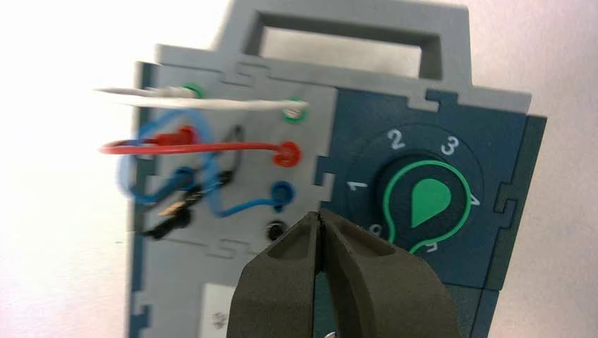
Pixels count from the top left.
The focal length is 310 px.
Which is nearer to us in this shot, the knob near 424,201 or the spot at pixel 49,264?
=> The knob near 424,201.
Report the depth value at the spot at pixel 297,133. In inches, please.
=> About 6.5 inches.
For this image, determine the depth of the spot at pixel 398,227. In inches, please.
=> About 6.0 inches.
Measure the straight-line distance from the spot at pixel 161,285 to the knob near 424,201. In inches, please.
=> About 6.3 inches.
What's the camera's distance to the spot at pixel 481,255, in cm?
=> About 17.0 centimeters.
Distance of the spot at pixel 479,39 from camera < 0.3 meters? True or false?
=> True.
